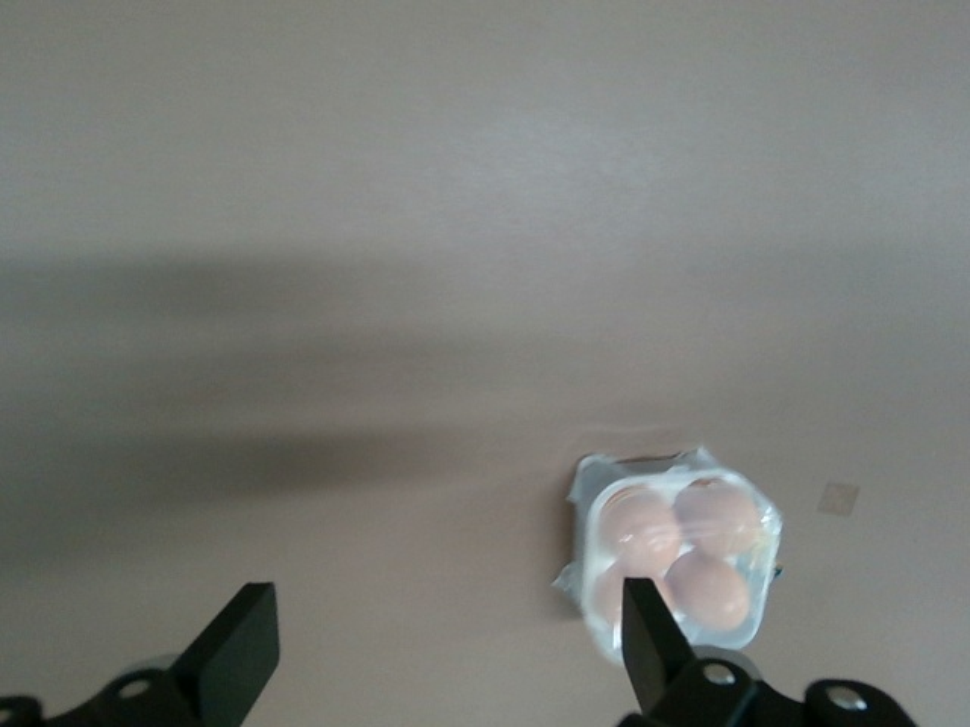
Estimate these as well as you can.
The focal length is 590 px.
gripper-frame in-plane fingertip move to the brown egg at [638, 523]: Right 9 centimetres, down 3 centimetres.
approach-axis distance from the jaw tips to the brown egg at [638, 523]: 14 centimetres.
